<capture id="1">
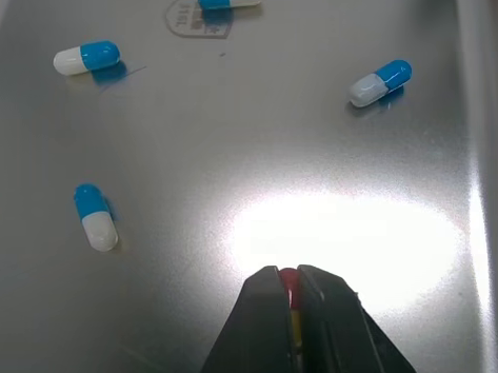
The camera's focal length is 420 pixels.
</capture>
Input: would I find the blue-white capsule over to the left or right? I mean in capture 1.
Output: Left.
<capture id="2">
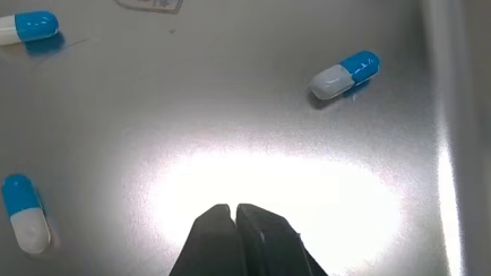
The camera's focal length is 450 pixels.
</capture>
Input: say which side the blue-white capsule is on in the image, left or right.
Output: Left.
